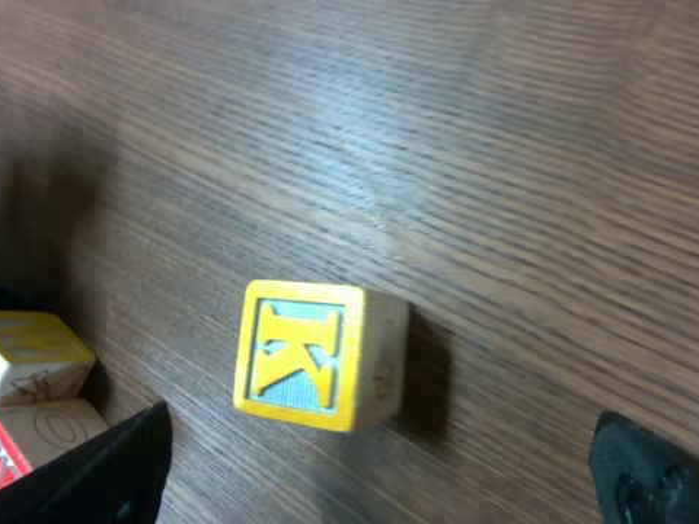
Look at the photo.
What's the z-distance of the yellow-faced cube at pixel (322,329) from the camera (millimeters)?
100 millimeters.
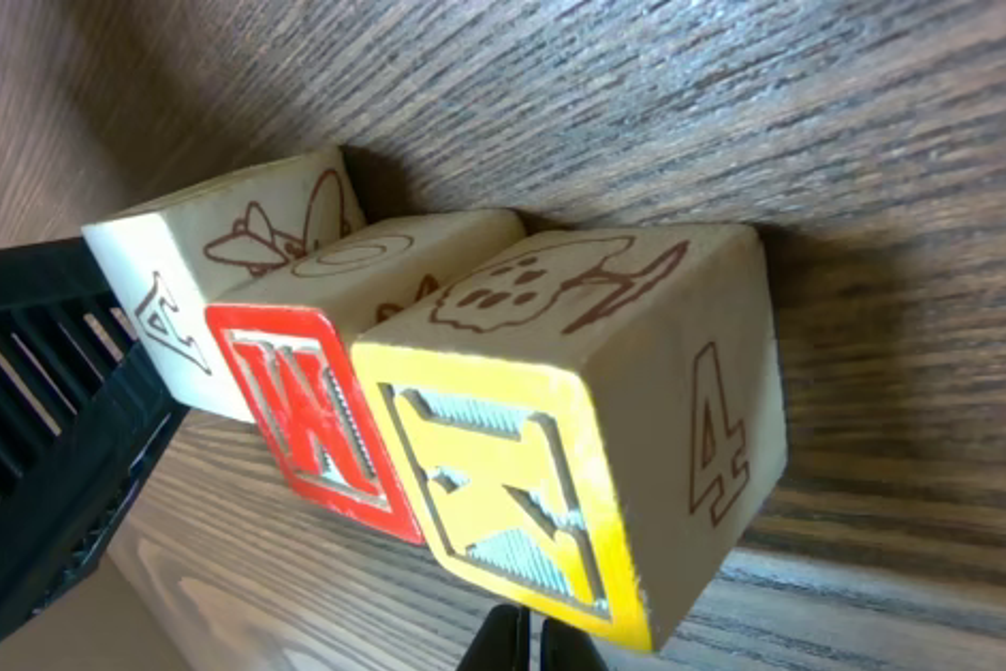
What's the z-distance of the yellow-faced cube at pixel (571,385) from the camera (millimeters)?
49 millimeters.
